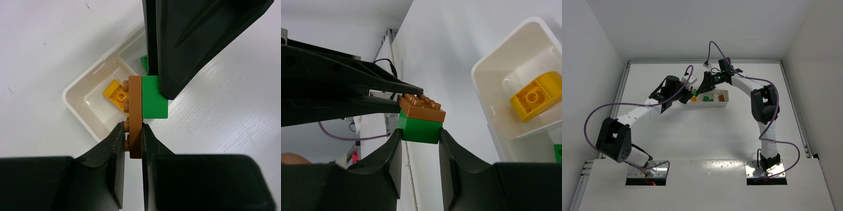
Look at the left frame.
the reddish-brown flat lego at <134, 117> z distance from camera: 12.5 centimeters.
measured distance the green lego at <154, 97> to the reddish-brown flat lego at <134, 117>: 2.0 centimeters.
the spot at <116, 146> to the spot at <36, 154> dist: 26.3 centimeters.
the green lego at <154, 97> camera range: 12.2 centimeters.
